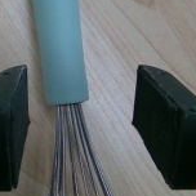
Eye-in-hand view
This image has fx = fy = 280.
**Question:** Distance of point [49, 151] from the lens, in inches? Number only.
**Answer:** 6.3

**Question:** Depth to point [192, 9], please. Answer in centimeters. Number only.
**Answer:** 17.4

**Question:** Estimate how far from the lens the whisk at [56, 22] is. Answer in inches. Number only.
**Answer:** 5.1

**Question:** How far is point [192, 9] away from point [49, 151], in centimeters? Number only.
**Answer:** 12.0

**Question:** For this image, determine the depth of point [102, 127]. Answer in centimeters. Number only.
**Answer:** 16.6

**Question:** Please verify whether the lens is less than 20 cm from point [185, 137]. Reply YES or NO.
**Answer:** YES

